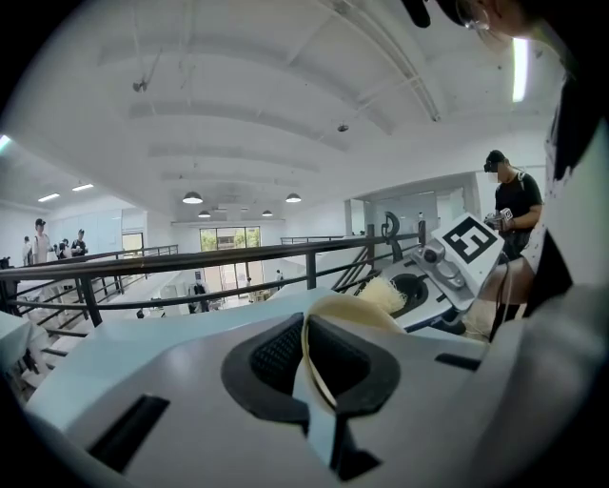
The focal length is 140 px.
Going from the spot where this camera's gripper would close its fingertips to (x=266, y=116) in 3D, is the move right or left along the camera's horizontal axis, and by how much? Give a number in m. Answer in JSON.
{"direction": "left", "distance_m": 0.830}

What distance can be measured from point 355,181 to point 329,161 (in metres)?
1.297

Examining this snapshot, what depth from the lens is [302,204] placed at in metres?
6.314

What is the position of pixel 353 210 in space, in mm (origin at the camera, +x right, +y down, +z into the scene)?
(1895, -1270, 5216)

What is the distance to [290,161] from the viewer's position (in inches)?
175.78

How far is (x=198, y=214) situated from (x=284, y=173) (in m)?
4.030

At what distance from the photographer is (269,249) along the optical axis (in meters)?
0.836

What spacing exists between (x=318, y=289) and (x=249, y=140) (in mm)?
4163

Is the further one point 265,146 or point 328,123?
point 265,146

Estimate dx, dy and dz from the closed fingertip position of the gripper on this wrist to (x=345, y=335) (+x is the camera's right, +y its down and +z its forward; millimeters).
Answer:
(16, -1, -38)

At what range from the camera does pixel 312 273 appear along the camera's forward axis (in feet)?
3.233

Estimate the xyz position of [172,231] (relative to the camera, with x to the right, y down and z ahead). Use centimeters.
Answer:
(-570.1, -54.7, 500.0)

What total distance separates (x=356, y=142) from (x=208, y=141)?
4.114m

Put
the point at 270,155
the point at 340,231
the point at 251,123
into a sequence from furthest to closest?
the point at 340,231 > the point at 270,155 > the point at 251,123

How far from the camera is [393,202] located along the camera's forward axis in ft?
15.637

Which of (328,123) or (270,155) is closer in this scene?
(328,123)

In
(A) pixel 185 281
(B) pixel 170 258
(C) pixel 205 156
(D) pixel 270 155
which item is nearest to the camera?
(B) pixel 170 258

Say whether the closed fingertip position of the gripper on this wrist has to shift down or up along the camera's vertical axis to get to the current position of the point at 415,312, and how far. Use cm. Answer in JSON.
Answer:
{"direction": "down", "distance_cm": 2.1}

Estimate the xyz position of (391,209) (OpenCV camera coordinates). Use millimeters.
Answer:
(3325, -1302, 4871)

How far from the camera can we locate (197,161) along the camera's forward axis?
3388 mm

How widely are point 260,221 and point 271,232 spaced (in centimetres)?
71.4

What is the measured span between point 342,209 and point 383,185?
1.610m

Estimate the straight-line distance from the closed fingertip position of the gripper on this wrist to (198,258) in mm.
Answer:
740

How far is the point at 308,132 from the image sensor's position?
3202 mm

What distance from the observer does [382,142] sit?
10.201 feet

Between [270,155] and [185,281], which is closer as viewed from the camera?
[270,155]

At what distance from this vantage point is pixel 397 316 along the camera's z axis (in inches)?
5.17
